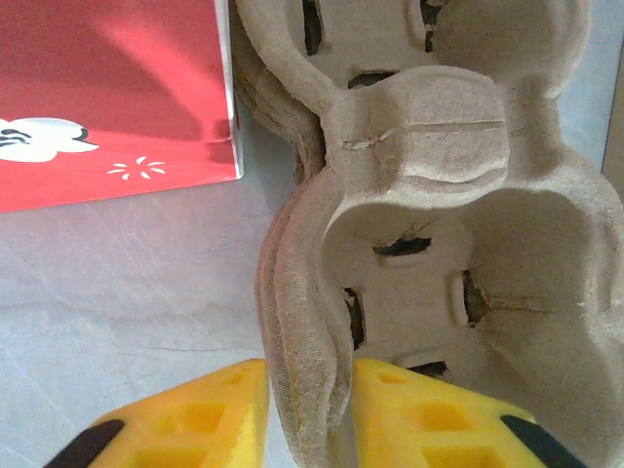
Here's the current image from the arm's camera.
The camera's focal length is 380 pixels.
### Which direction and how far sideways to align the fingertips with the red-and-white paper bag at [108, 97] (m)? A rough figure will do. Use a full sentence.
The sideways correction needed to align the end effector with the red-and-white paper bag at [108, 97] is 0.04 meters to the left.

